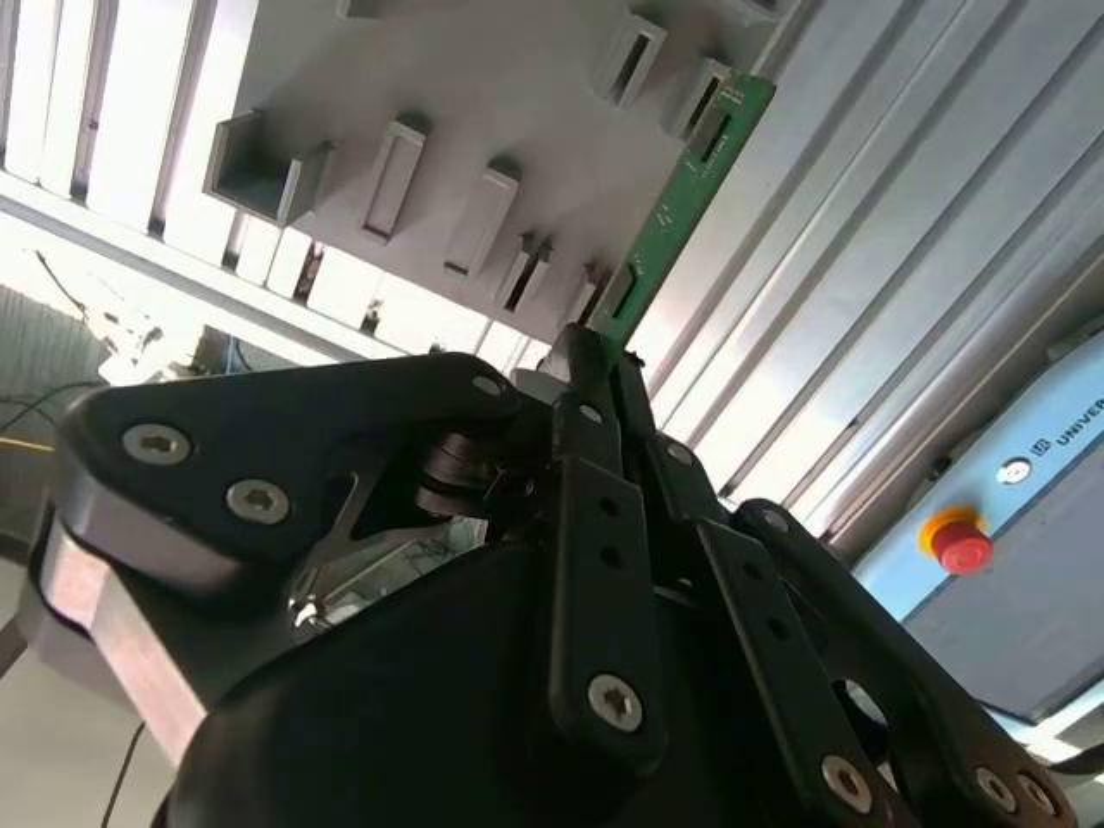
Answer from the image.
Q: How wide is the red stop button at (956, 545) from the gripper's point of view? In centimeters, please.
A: Approx. 3.2 cm
